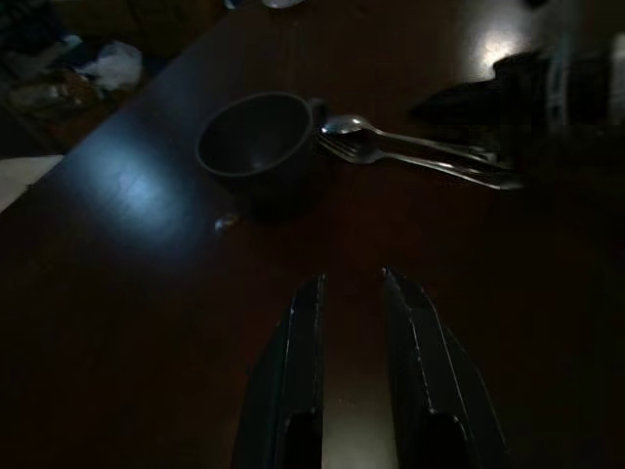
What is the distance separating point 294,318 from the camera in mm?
88

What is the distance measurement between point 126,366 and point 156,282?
6.6cm

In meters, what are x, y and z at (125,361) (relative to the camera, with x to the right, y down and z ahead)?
(-0.129, 0.087, 0.273)

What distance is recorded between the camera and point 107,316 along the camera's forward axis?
300 mm

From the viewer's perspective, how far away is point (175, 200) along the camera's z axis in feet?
1.19

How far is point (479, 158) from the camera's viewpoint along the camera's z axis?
1.029ft

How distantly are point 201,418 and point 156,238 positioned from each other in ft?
0.53

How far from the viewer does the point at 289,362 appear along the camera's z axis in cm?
7.6

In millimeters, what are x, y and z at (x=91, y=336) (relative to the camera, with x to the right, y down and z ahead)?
(-163, 75, 292)

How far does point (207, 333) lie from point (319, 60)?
33.3cm

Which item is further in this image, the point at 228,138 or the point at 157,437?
the point at 228,138

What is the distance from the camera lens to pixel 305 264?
0.951ft

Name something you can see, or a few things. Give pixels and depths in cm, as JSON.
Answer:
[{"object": "cup", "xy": [259, 142], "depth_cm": 35.0}]

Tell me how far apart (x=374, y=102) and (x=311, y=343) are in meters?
0.34

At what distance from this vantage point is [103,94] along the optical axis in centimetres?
129.1

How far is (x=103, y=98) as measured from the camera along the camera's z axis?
1.30 m

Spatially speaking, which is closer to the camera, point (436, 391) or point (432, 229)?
point (436, 391)

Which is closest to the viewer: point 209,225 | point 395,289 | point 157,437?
point 395,289
